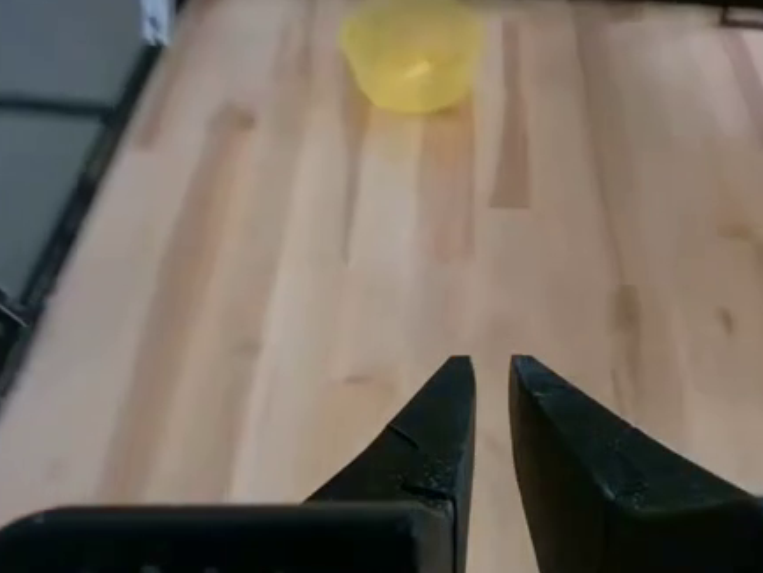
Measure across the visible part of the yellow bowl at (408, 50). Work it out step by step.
Real size: about 11.0 cm
Edge pixels: (343, 53), (479, 53)
Size in pixels = 479 - 343 = 136 px
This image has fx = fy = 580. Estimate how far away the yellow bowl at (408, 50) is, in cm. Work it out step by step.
Distance = focal length * real size / size in pixels = 580 * 11.0 / 136 = 46.9 cm
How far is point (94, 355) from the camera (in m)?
0.348
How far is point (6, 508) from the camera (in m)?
0.300
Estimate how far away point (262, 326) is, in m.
0.365
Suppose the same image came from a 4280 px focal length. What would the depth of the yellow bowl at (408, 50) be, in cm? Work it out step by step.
Distance = focal length * real size / size in pixels = 4280 * 11.0 / 136 = 346.2 cm
